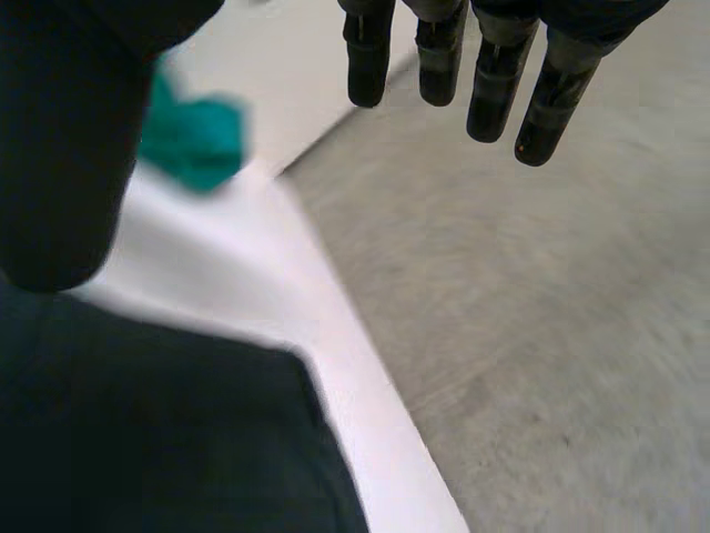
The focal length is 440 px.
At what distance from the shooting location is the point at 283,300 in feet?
1.770

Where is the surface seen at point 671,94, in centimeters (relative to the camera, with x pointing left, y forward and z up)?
(-45.3, 61.1, 23.7)

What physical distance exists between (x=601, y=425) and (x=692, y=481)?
96 millimetres

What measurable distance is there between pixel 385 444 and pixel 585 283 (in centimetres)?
34.3

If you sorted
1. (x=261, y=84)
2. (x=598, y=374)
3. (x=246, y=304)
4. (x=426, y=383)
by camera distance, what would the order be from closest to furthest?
1. (x=246, y=304)
2. (x=598, y=374)
3. (x=426, y=383)
4. (x=261, y=84)

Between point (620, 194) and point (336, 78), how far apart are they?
1.766 ft

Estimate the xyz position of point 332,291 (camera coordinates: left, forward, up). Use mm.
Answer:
(31, 730, -47)

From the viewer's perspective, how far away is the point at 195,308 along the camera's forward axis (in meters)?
0.382

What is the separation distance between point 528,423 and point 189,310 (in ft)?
1.495

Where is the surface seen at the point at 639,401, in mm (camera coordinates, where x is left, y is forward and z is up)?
(-346, 519, -166)

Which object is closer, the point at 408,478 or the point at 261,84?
the point at 408,478

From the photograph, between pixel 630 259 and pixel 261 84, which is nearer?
pixel 630 259

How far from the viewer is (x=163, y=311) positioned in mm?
345

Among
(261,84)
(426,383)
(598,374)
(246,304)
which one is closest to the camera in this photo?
(246,304)

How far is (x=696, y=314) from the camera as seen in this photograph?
519mm

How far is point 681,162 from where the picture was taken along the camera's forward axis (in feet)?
1.897

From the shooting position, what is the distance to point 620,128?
2.076 feet

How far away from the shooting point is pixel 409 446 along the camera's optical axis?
576 millimetres

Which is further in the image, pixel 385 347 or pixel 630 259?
pixel 385 347

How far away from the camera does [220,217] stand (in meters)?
0.543

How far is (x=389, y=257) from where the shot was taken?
0.763 metres

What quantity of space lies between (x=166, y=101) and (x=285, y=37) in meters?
0.358

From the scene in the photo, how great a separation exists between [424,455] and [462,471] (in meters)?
0.055
